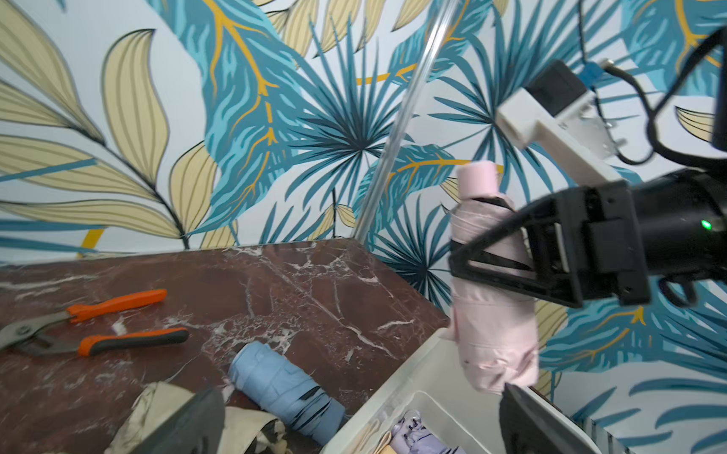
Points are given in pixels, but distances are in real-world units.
the point at (511, 106)–the point at (488, 258) distance = 10.1 centimetres.
sensor-to-point at (509, 303) distance = 20.1 centimetres.
lens-to-point at (452, 184) distance = 79.8 centimetres.
the point at (559, 52) depth estimate = 63.7 centimetres.
the point at (488, 258) camera depth = 20.1 centimetres.
camera range to the point at (379, 294) = 71.2 centimetres.
